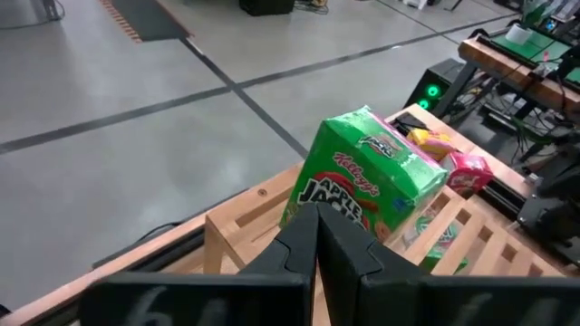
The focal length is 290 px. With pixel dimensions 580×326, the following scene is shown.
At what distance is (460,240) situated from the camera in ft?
0.992

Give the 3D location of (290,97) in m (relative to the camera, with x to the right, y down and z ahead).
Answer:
(-0.013, -0.524, 2.262)

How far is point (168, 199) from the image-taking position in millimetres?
1416

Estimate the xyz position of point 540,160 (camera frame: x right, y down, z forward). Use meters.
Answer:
(2.040, -0.038, 2.381)

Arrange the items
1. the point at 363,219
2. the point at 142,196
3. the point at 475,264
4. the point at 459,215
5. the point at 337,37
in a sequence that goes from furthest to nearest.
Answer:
the point at 337,37
the point at 142,196
the point at 459,215
the point at 475,264
the point at 363,219

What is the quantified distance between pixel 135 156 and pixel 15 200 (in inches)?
19.95

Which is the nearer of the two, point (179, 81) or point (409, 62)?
point (179, 81)

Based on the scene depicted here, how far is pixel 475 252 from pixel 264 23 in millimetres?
3250

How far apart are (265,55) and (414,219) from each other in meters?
2.666

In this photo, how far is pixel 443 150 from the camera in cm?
50.6

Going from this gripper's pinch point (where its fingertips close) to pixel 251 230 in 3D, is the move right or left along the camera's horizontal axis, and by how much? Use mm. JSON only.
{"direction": "left", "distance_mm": 45}

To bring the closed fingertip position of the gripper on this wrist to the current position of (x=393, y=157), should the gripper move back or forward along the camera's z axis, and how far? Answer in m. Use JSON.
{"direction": "forward", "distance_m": 0.051}

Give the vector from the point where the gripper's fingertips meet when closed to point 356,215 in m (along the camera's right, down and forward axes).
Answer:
(0.029, 0.012, 0.069)

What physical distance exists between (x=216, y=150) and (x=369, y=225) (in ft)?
5.284

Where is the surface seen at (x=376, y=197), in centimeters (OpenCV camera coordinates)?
(4.7, 1.8, 16.3)

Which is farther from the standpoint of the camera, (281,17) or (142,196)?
(281,17)

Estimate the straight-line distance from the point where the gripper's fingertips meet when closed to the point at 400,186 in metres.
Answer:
0.062

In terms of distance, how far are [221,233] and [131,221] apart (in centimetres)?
125.8

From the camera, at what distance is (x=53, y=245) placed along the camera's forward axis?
3.791 feet

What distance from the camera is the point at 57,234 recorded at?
3.890 ft

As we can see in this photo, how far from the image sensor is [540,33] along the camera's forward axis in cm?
168.9

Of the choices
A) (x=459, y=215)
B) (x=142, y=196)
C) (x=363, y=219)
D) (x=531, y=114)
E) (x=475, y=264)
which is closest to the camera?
(x=363, y=219)

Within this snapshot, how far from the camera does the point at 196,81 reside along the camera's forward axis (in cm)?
212.5

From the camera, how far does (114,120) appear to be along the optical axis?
5.518ft

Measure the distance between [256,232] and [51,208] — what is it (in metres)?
1.433

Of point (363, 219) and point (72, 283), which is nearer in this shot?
point (363, 219)

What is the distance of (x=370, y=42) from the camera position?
3404 millimetres
